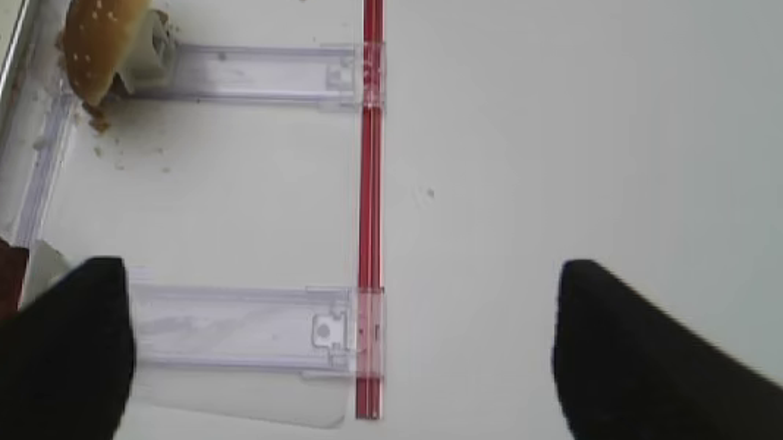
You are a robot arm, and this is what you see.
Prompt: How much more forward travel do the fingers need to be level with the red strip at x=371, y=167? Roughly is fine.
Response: Around 23 cm.

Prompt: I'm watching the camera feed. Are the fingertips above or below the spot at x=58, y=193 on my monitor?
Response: Below.

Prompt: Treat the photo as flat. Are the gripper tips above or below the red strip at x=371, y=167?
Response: Below.

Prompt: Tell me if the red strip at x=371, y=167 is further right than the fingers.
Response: Yes.

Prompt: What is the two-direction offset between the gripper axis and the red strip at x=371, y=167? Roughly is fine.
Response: 2 cm right, 8 cm down.

